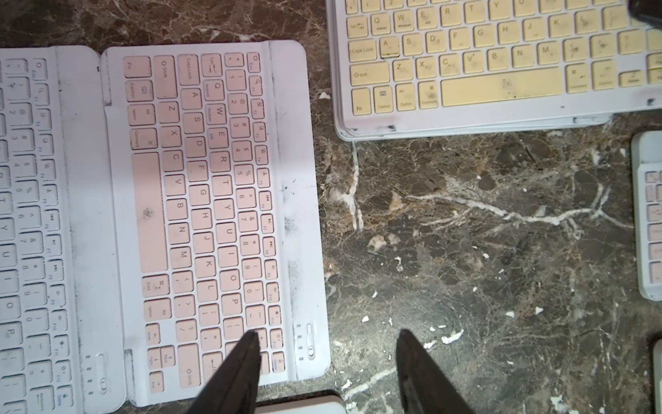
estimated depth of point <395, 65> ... 8.3 in.
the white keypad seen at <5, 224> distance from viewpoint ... 7.2 in.
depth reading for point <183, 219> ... 7.9 in.
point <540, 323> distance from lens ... 10.0 in.
